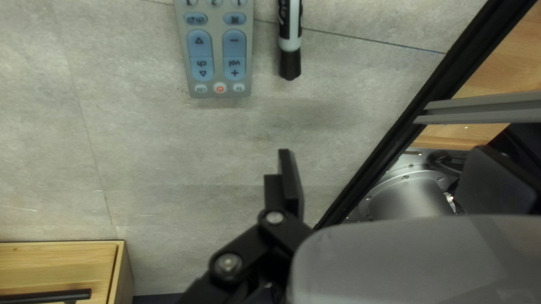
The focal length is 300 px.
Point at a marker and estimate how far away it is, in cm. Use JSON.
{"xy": [286, 13], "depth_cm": 19.5}
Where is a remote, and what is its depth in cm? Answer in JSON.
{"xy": [215, 21], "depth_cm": 18.6}
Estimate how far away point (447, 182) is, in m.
0.400
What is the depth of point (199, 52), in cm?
20.2
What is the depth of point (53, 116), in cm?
25.4
